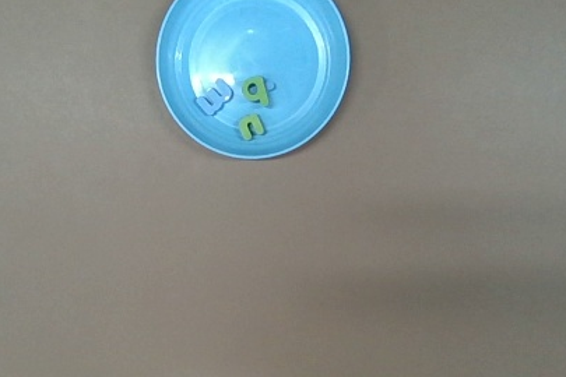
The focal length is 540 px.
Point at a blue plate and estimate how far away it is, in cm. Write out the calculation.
Location: (255, 39)
Opposite edges: (157, 59), (350, 59)
Size in pixels = 350 - 157 = 193 px
Actual size ≈ 19.9 cm
Distance = focal length × actual size / size in pixels = 540 × 19.9 / 193 = 55.7 cm
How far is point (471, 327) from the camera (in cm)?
61.2
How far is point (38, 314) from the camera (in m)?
0.640
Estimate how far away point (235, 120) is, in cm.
58.3
